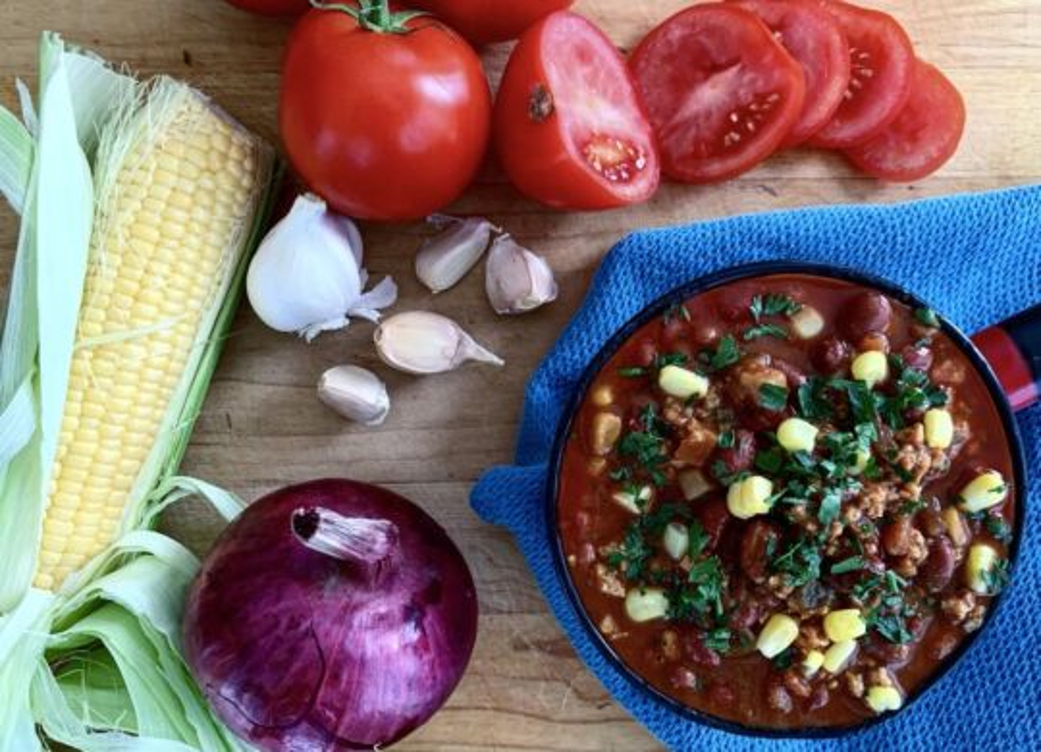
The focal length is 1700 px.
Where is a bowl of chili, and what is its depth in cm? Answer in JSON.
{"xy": [793, 494], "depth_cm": 51.4}
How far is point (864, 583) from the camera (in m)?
0.520
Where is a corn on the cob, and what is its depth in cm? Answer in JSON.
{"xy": [147, 311], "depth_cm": 57.5}
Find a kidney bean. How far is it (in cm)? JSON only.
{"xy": [758, 548], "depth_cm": 51.3}
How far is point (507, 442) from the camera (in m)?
0.615
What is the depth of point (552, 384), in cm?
59.4
